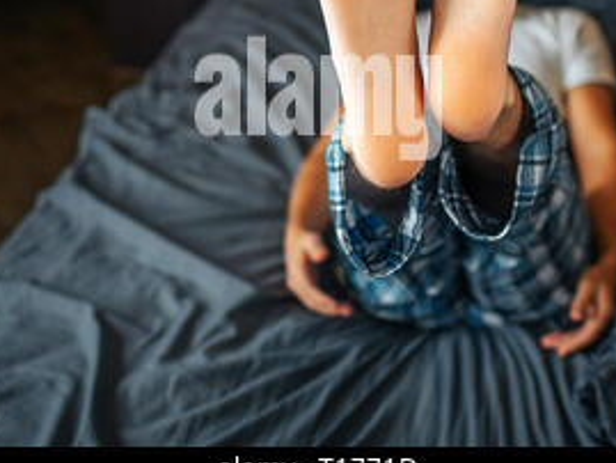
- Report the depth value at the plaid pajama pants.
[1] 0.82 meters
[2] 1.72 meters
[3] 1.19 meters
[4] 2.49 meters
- [2] 1.72 meters
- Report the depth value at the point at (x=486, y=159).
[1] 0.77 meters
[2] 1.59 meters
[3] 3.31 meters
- [2] 1.59 meters
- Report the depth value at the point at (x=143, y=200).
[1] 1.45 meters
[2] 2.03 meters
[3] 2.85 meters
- [2] 2.03 meters
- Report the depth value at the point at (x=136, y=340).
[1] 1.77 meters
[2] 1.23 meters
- [1] 1.77 meters
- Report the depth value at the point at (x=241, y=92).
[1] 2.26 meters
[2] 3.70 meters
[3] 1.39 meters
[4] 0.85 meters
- [1] 2.26 meters
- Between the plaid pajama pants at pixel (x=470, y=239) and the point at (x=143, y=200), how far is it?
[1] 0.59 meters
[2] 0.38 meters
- [1] 0.59 meters
